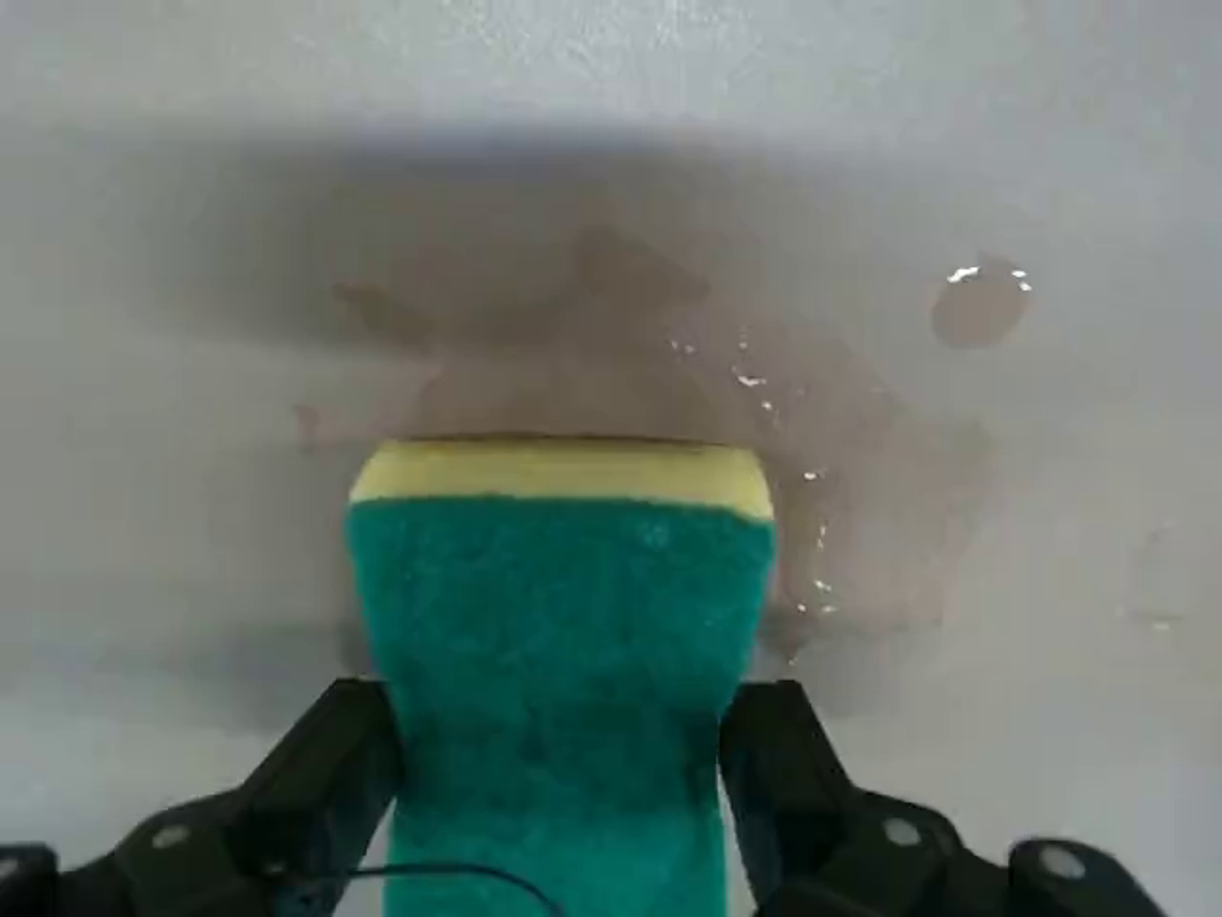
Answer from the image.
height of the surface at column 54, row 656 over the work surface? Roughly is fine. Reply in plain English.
Its height is 0 cm.
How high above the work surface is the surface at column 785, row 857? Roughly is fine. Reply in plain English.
It's 6 cm up.
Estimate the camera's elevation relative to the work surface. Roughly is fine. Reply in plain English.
The camera is at 13 cm.
